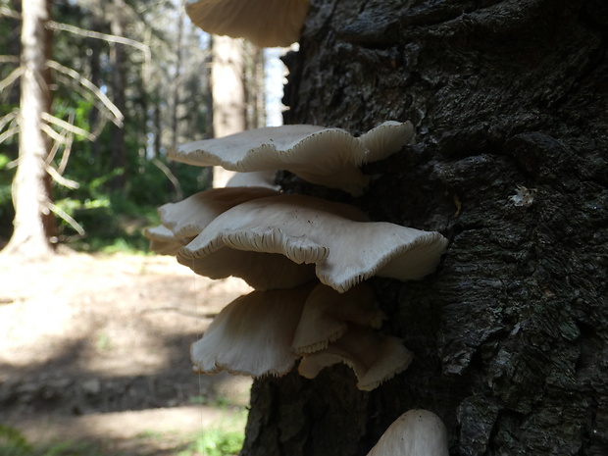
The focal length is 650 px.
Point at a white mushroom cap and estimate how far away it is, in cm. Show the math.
Pixel: (309, 245)
Edges: (183, 247), (444, 247)
Size in the image = 444 - 183 = 261 px
Real size: about 10.1 cm
Distance from the camera = focal length * real size / size in the image = 650 * 10.1 / 261 = 25.2 cm
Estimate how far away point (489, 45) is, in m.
0.274
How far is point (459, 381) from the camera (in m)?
0.267
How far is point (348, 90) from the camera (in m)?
0.333
